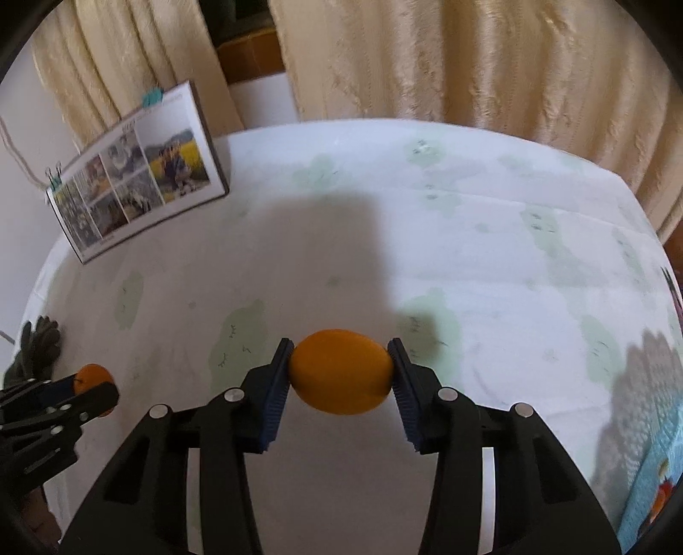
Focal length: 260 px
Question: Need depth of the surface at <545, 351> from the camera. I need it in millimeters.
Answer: It's about 128 mm away.

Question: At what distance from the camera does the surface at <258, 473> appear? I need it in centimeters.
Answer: Somewhere near 11.7 cm.

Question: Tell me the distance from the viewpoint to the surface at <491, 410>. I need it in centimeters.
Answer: Approximately 6.8 cm.

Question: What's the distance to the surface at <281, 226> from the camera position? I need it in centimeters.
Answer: Looks like 21.9 cm.

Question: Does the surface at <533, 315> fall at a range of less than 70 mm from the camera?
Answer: No.

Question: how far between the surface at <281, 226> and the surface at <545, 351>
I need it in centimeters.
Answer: 22.7 cm or so.

